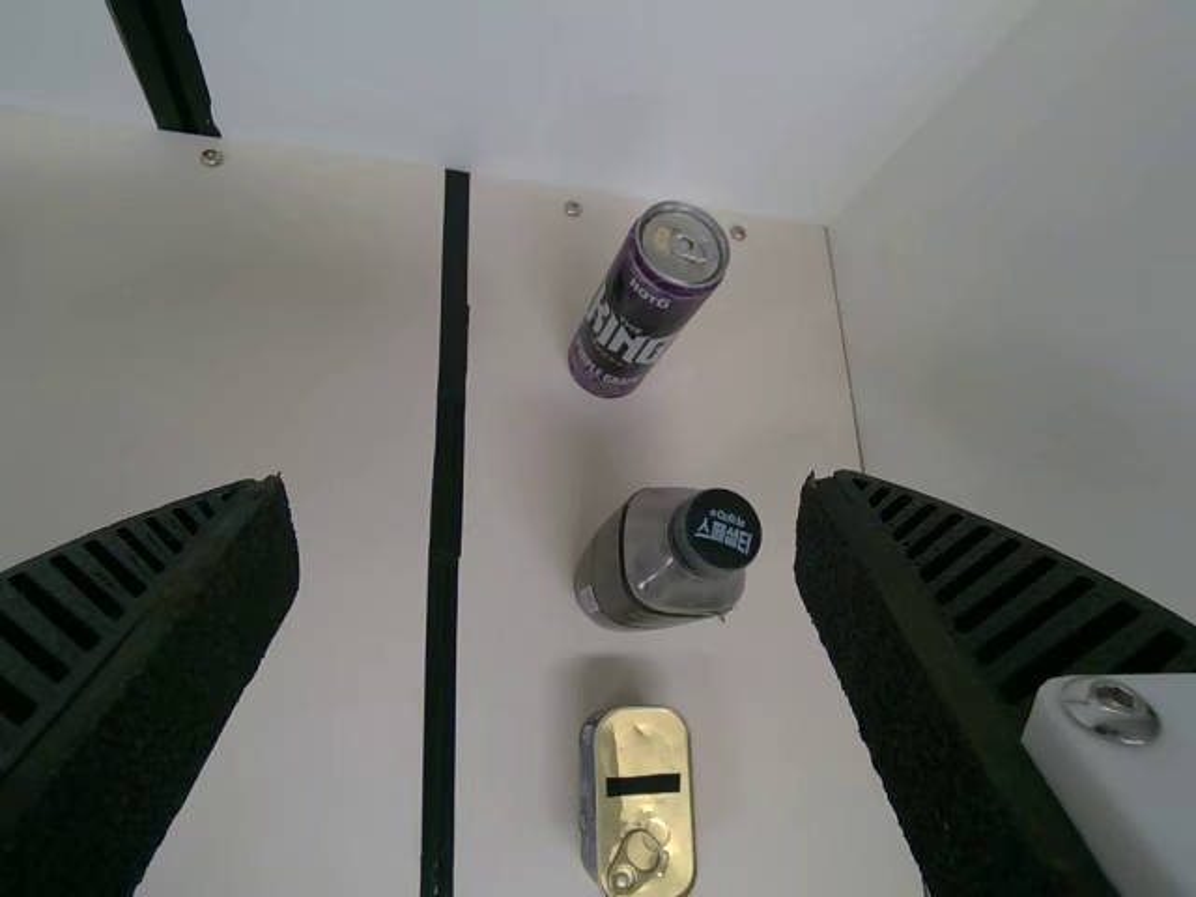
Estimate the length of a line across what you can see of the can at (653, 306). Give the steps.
Real span ≈ 5.3 cm
Edges: (607, 271), (680, 326)
Apparent span = √((680 - 607)² + (326 - 271)²) = 91 px
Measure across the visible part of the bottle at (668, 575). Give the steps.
Real span ≈ 6.9 cm
Edges: (668, 488), (668, 625)
Apparent span = 625 - 488 = 137 px
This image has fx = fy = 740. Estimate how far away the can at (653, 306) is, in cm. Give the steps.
Distance from the camera = focal length × real span / apparent span = 740 × 5.3 / 91 = 43.1 cm
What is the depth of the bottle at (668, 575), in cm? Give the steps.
Distance from the camera = focal length × real span / apparent span = 740 × 6.9 / 137 = 37.3 cm
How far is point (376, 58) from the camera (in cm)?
45.7
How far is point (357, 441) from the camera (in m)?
0.47
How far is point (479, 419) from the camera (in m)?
0.49
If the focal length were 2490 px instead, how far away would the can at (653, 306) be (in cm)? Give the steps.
Distance from the camera = focal length × real span / apparent span = 2490 × 5.3 / 91 = 145.0 cm
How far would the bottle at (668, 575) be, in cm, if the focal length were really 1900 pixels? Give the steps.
Distance from the camera = focal length × real span / apparent span = 1900 × 6.9 / 137 = 95.7 cm
